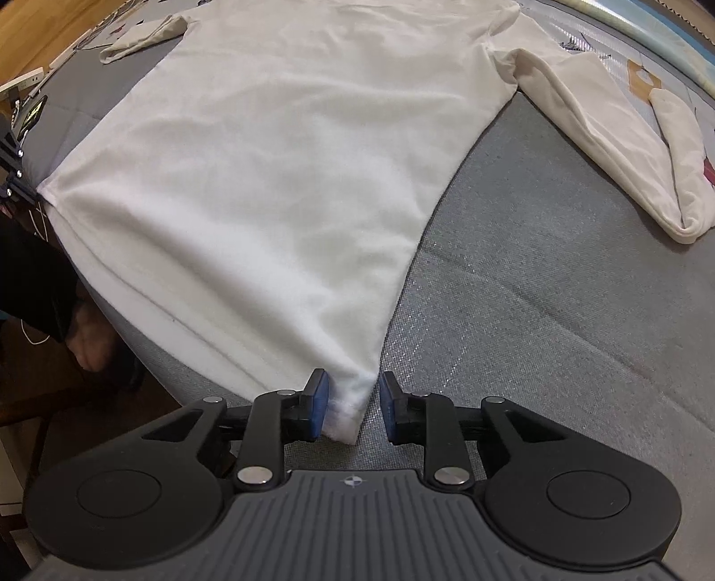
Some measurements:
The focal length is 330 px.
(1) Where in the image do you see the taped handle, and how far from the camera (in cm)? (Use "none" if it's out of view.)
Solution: none
(2) What's the z-distance of the point at column 520, row 150 from the camera (cm)? No need to be exact.
Solution: It's about 22 centimeters away.
(3) Give the pixel coordinates of a white long-sleeved shirt. (Use "none" if it's out of view.)
Solution: column 268, row 170
